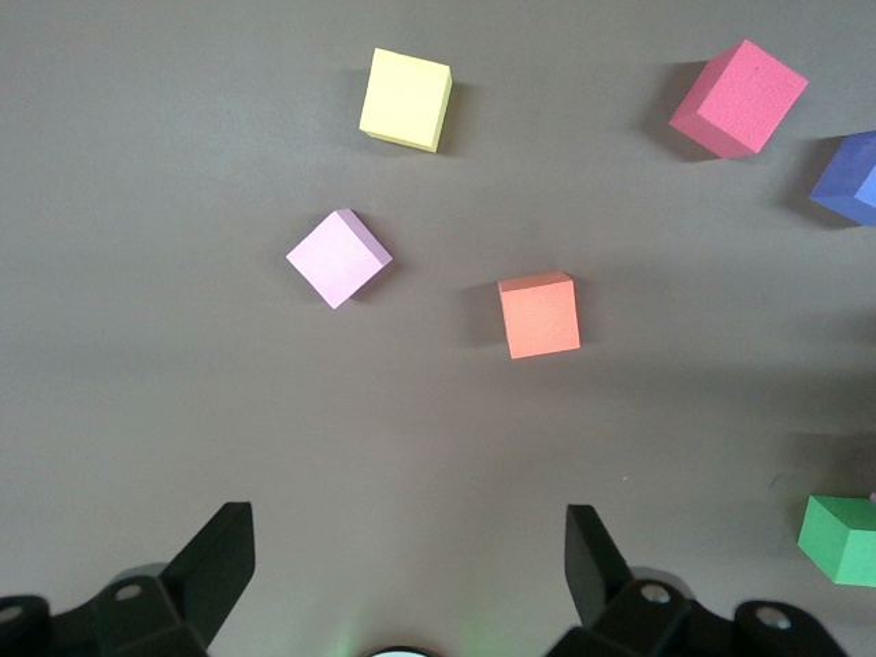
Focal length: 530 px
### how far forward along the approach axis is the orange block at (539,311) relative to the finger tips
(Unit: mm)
It's 295mm.

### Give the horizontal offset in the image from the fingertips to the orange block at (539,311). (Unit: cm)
For the orange block at (539,311): 9cm right.

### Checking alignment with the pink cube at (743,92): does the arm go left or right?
For the pink cube at (743,92), it's right.

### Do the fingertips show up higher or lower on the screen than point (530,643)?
The fingertips are higher in the image.

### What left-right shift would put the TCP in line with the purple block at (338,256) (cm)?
Looks like 8cm left.

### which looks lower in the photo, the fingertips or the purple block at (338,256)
In the photo, the fingertips appear lower than the purple block at (338,256).

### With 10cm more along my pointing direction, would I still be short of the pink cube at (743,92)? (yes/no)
Yes

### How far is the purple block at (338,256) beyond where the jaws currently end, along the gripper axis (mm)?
Something like 300mm.

